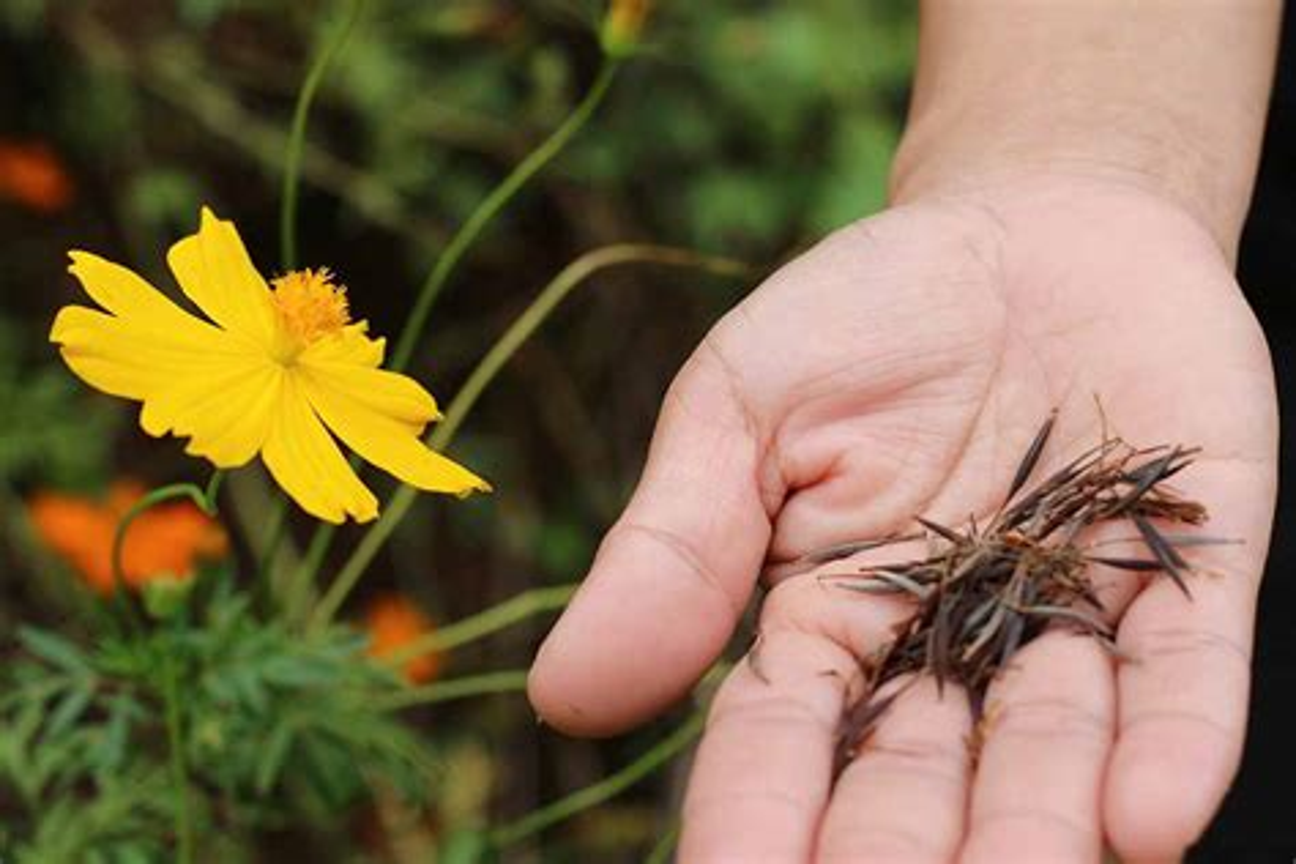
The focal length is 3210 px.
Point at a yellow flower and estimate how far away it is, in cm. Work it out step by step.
Location: (258, 373)
Edges: (72, 269), (488, 488)
Size in the image = √((488 - 72)² + (488 - 269)²) = 470 px
Actual size ≈ 6.3 cm
Depth = focal length · actual size / size in the image = 3210 · 6.3 / 470 = 43.0 cm
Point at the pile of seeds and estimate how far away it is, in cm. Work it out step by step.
Location: (1018, 570)
Edges: (843, 723), (1193, 455)
Size in the image = √((1193 - 843)² + (723 - 455)²) = 441 px
Actual size ≈ 6.1 cm
Depth = focal length · actual size / size in the image = 3210 · 6.1 / 441 = 44.4 cm
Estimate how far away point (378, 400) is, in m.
0.43
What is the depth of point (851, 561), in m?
0.45
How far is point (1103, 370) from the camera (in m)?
0.47
